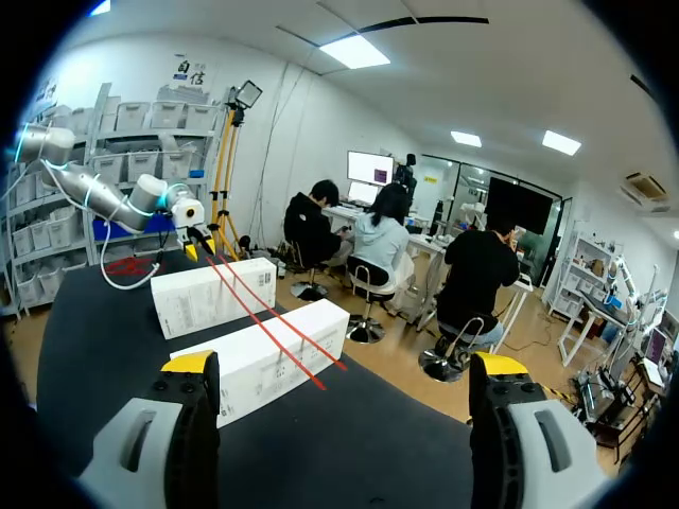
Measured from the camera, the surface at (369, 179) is 2.480 metres away.
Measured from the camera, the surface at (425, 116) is 3.296 metres away.
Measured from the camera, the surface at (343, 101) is 2.952 metres away.
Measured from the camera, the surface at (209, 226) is 1.660 metres away.
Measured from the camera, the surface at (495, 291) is 1.071 metres away.
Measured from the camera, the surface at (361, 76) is 2.351 metres away.
